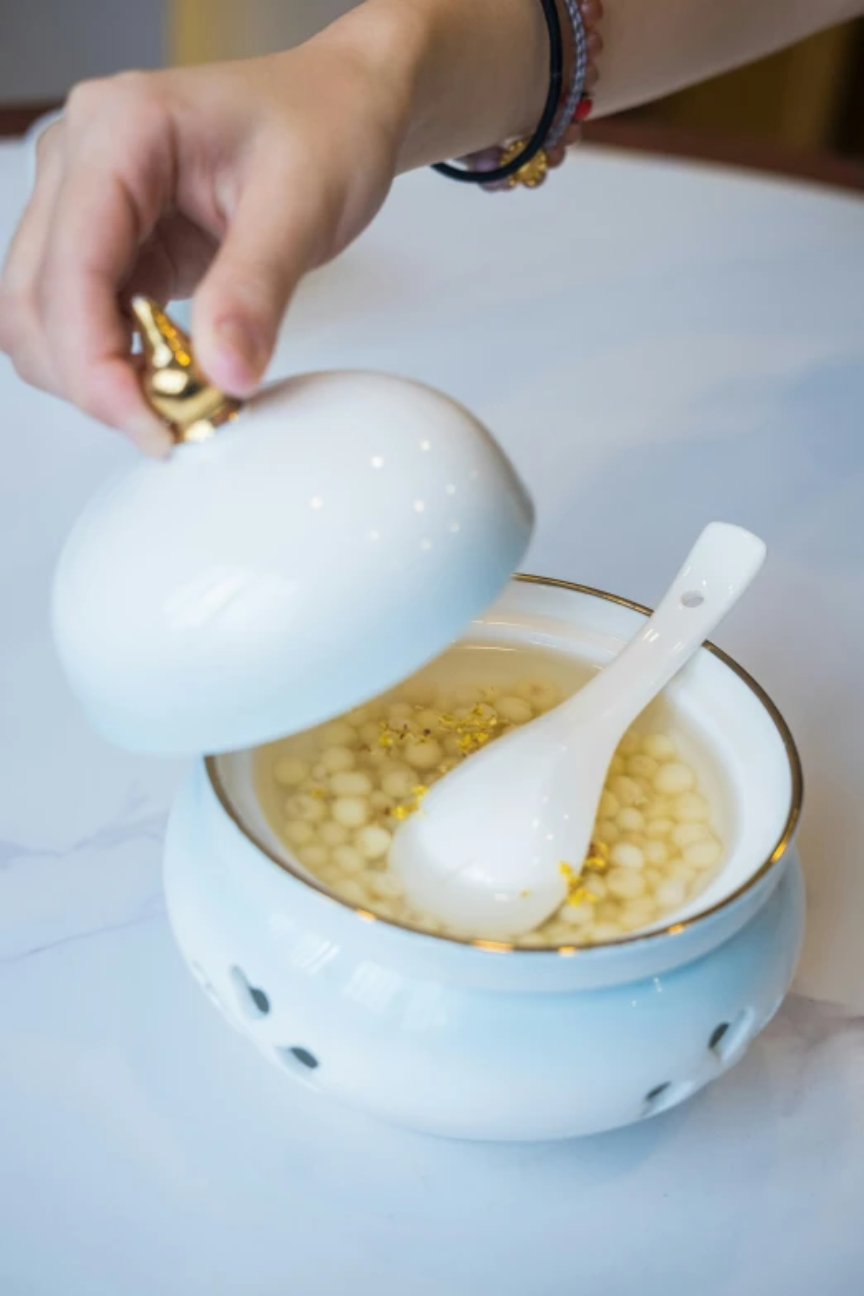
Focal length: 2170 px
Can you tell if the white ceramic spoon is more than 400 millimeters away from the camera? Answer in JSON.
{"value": true}
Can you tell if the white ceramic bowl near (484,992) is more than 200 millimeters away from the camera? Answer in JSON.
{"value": true}
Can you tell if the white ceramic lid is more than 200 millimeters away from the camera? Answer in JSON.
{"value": true}
